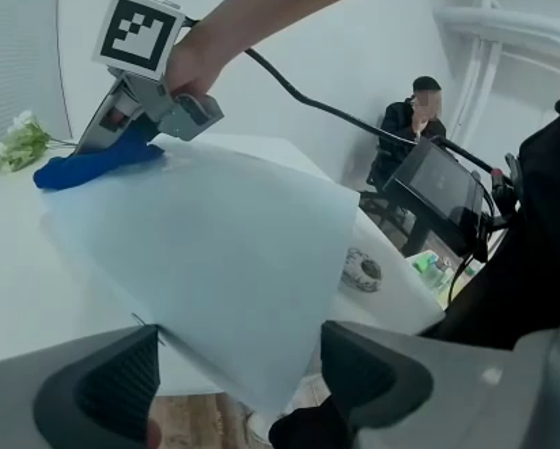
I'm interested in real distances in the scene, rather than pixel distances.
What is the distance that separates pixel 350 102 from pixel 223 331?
189.0cm

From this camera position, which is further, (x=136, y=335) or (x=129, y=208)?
(x=129, y=208)

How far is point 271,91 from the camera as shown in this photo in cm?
124.8

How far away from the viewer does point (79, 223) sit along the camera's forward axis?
0.105 metres

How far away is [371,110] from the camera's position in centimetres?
167.7

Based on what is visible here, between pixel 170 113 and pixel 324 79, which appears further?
pixel 324 79

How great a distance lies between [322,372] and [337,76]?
179.1 cm

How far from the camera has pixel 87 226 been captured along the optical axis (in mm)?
105

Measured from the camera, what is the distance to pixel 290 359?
0.092 metres

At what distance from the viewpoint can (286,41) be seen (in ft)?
3.535

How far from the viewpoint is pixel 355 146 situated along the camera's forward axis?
1853 mm

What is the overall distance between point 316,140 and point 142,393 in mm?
1793

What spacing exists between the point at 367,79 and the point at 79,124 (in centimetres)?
209.3

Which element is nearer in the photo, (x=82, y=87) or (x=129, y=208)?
(x=129, y=208)

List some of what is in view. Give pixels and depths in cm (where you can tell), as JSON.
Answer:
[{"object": "cloth", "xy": [93, 166], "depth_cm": 16.2}, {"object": "tape roll", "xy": [362, 271]}]

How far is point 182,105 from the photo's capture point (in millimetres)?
181

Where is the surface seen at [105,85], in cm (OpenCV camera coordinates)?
(-92.0, -79.0, 73.3)

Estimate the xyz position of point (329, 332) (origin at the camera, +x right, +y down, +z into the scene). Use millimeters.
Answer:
(23, 47, 85)
